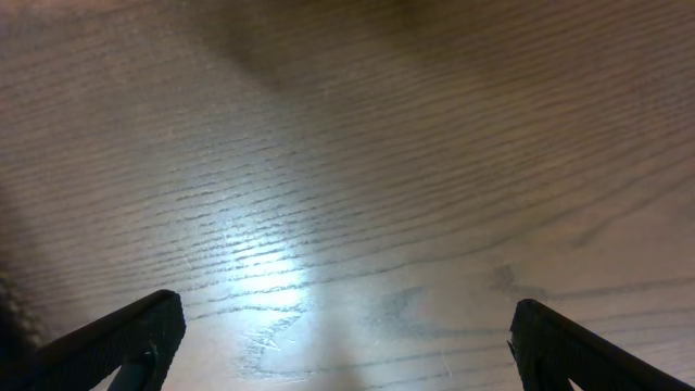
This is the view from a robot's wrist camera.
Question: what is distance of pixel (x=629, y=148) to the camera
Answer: 19.7 centimetres

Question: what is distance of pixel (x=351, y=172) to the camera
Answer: 19.0 centimetres

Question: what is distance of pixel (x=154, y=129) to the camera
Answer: 17.5 centimetres

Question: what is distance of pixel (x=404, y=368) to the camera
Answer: 23.8 centimetres

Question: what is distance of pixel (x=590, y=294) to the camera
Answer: 22.9 centimetres

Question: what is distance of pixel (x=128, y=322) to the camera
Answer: 7.8 centimetres

